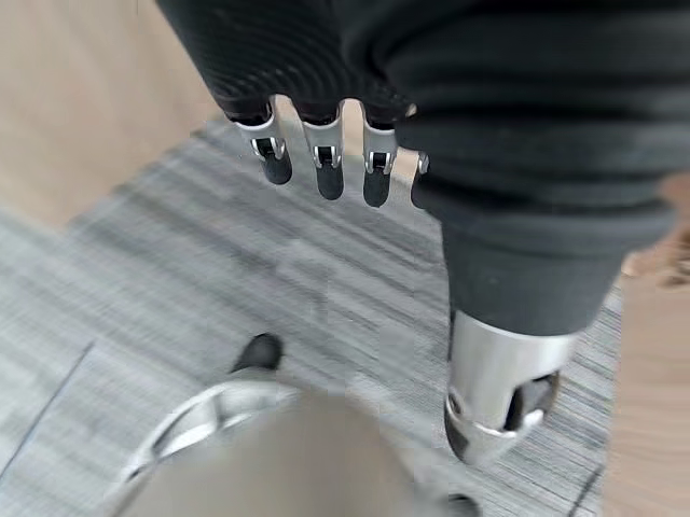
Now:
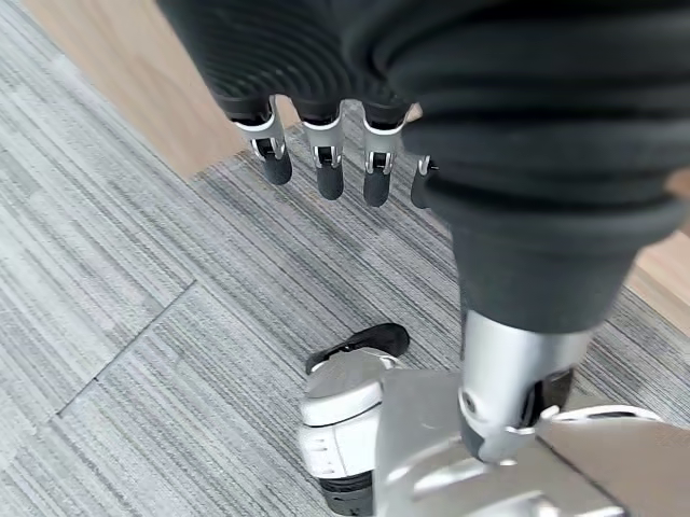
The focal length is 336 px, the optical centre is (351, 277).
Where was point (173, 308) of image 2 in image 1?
[73, 378]
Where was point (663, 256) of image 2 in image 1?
hidden
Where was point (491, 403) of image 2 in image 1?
on the gripper
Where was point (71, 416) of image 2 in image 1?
out of view
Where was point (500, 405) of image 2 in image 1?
on the gripper
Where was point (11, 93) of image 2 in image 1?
out of view
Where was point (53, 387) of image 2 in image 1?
out of view
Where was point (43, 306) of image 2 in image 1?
out of view
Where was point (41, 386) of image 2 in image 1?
out of view
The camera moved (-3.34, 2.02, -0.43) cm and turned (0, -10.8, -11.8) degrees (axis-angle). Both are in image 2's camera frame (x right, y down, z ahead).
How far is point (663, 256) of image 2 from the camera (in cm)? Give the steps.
Same point in image 1: hidden, so can't triangulate
Depth ≈ 52.2 cm
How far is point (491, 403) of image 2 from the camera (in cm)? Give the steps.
Same point in image 1: it moves with the camera, so can't triangulate
Depth ≈ 8.7 cm
